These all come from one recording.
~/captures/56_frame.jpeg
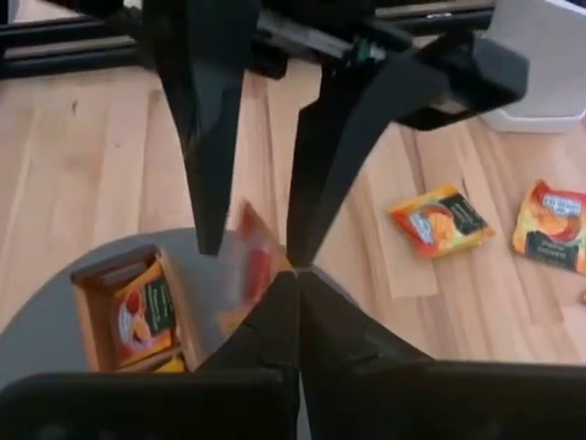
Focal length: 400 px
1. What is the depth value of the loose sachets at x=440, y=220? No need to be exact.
0.38 m
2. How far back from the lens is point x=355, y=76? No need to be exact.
0.14 m
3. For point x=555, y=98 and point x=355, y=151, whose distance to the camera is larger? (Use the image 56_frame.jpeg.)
point x=555, y=98
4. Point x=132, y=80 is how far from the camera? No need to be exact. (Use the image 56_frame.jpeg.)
0.46 m
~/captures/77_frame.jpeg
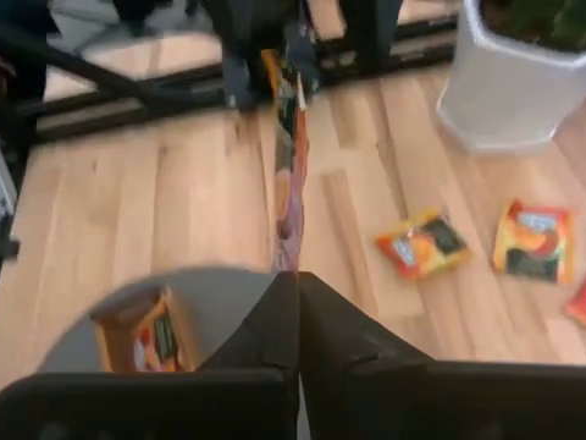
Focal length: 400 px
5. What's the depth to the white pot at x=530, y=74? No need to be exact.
0.34 m
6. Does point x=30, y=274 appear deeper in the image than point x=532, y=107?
yes
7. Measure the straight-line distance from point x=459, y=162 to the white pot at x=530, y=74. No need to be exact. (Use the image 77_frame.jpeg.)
0.12 m
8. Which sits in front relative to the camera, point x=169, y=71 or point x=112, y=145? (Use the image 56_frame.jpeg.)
point x=169, y=71
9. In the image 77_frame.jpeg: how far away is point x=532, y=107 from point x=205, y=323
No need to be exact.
0.37 m
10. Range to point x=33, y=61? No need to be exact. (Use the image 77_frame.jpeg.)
0.42 m
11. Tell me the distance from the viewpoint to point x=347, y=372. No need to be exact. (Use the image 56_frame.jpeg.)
0.06 m
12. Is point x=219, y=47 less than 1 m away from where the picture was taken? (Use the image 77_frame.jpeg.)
yes
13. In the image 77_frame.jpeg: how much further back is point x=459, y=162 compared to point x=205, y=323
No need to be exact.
0.06 m
